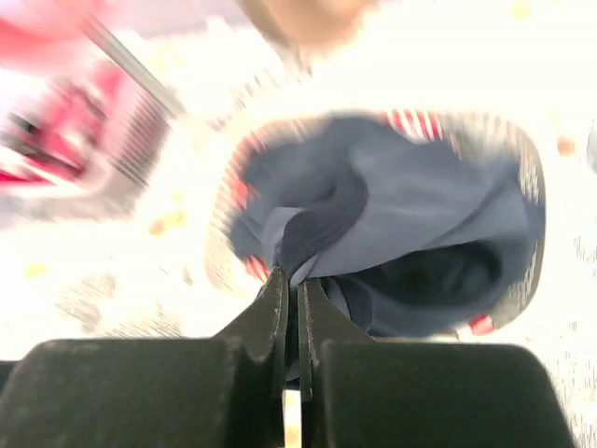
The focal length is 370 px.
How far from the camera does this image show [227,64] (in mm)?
643

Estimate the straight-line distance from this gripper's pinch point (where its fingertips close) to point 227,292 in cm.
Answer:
29.0

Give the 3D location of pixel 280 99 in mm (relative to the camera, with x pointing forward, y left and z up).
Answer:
(573, 29, 201)

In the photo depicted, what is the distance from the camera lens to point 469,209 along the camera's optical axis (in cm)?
28.9

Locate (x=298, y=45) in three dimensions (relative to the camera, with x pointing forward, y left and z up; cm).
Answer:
(59.9, 0.0, 30.0)

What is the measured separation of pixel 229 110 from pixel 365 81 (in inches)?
8.84

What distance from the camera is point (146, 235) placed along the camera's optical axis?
22.68 inches

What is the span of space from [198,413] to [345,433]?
0.012m

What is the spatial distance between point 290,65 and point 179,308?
41.2 cm

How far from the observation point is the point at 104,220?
24.54 inches

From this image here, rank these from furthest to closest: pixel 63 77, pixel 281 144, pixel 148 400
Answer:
1. pixel 63 77
2. pixel 281 144
3. pixel 148 400

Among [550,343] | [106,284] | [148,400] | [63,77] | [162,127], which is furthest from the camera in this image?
[63,77]

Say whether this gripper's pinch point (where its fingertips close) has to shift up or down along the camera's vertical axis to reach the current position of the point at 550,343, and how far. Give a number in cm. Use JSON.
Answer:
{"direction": "down", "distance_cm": 9.2}

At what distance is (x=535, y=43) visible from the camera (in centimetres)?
45.3

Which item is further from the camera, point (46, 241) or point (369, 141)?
point (46, 241)

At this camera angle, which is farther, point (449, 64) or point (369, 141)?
point (449, 64)

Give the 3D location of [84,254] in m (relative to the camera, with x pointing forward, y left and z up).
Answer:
(0.614, 0.362, -0.044)

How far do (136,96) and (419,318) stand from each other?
1.630 feet

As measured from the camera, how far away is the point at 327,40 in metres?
0.582

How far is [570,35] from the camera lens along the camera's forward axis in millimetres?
440

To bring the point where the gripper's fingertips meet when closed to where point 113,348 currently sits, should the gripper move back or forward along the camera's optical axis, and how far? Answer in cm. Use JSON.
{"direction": "back", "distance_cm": 11.6}

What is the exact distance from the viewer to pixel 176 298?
1.693ft

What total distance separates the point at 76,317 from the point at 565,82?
748 mm

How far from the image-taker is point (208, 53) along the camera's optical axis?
2.217 feet

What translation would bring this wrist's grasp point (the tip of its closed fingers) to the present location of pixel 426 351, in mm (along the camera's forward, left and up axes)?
(-116, -13, 8)

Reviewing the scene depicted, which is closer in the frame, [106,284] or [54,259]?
[106,284]

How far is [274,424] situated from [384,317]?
223mm
